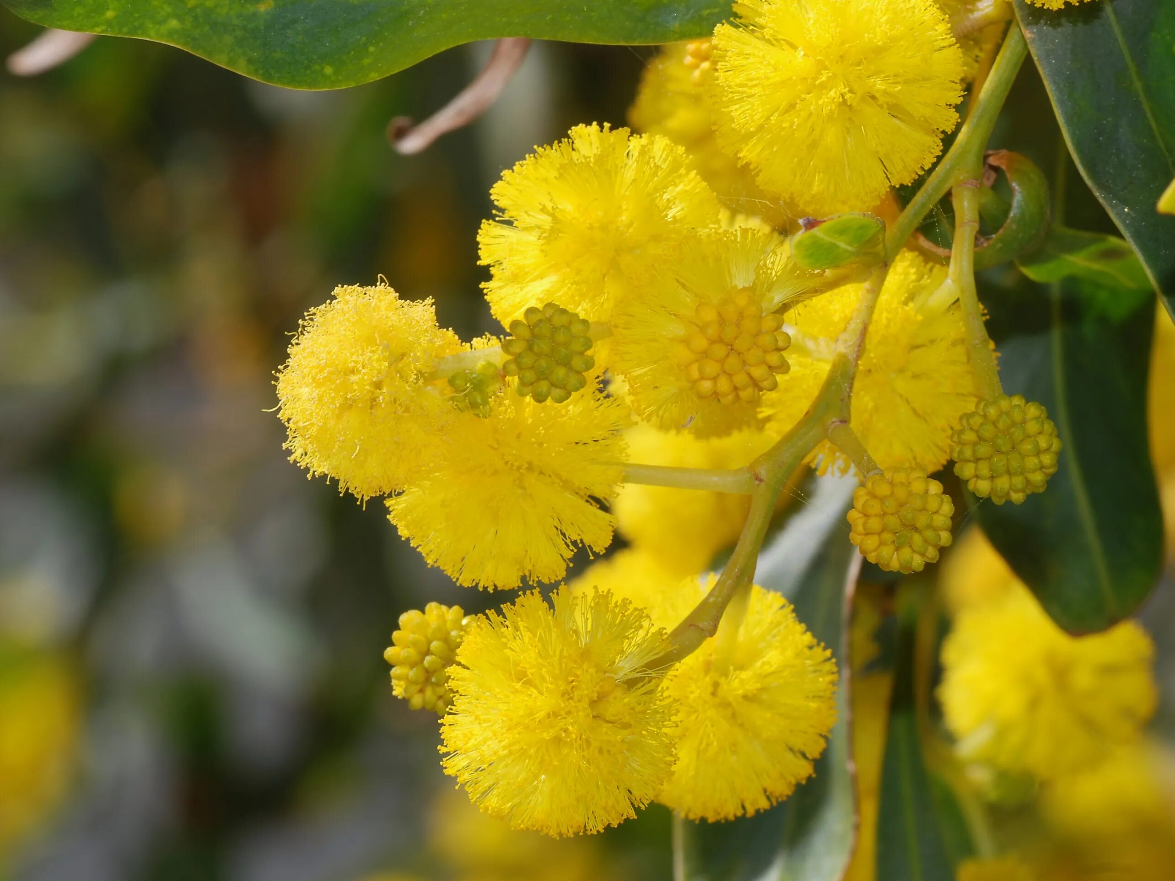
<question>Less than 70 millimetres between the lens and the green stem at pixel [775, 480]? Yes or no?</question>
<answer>no</answer>
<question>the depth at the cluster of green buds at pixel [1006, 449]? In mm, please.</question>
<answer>96</answer>
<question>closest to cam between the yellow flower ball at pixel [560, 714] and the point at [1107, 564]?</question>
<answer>yellow flower ball at pixel [560, 714]</answer>
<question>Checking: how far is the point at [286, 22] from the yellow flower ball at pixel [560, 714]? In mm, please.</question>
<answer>42</answer>
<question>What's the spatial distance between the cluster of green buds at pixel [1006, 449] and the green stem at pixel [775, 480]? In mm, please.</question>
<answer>12</answer>
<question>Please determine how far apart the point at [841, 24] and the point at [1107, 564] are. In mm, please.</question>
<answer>47</answer>
